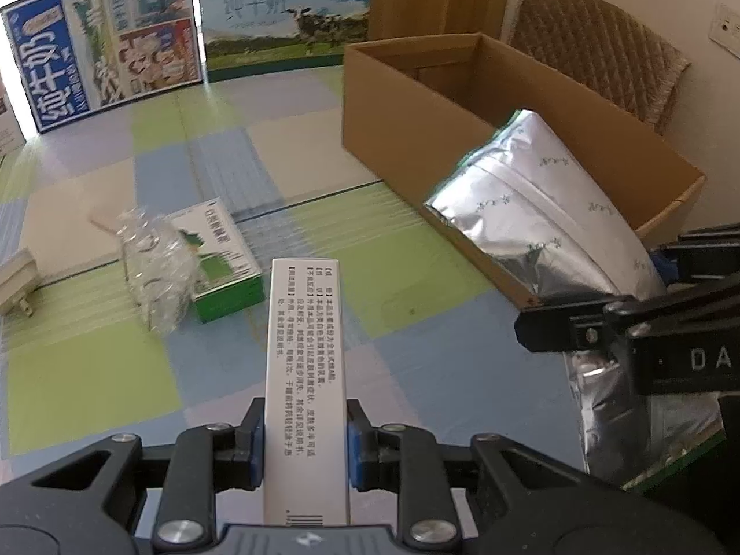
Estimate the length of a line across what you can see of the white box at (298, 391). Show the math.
True size: about 2.5 cm
Edge pixels: (266, 393), (345, 390)
Size in pixels = sqrt((345 - 266)^2 + (393 - 390)^2) = 79 px
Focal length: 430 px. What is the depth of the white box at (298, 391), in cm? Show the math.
Depth = focal length * true size / size in pixels = 430 * 2.5 / 79 = 13.6 cm
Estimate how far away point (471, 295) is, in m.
0.34
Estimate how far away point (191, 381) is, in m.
0.30
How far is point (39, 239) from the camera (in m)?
0.40
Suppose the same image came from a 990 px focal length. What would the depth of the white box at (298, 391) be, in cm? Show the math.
Depth = focal length * true size / size in pixels = 990 * 2.5 / 79 = 31.3 cm
